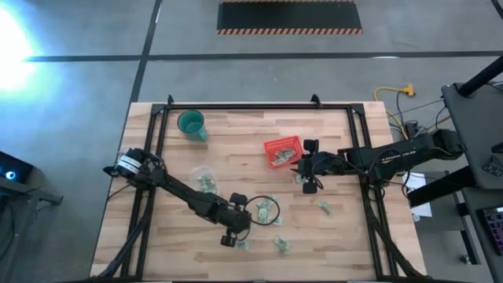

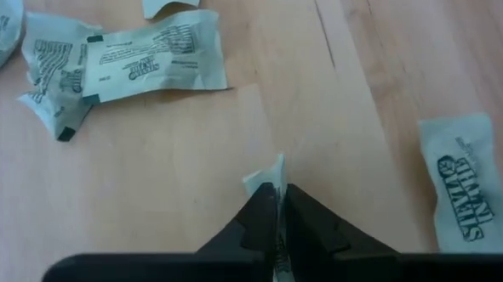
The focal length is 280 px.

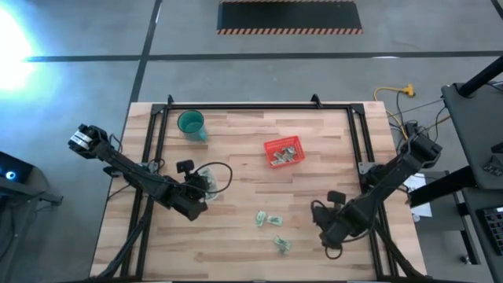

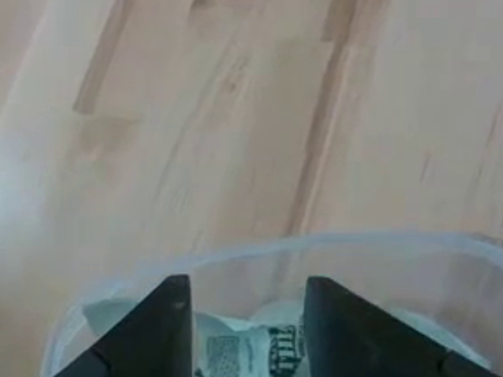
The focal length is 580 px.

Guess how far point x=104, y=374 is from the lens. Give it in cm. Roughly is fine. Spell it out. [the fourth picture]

Seven centimetres.

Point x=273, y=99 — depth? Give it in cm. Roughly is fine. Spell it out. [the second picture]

Twelve centimetres.

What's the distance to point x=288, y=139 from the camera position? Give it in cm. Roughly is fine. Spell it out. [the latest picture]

Twenty-two centimetres.

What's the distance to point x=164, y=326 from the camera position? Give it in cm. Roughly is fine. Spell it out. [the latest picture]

Eight centimetres.

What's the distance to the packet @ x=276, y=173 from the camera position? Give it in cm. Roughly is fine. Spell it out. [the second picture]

Eleven centimetres.

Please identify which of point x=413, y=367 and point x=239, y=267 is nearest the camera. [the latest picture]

Point x=413, y=367.

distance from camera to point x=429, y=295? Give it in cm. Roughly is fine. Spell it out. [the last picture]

Nineteen centimetres.

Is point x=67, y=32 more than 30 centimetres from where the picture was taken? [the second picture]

No.

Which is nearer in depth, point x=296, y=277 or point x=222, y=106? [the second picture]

Point x=296, y=277.

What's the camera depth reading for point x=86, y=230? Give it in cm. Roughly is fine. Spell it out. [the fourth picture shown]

Twenty-four centimetres.

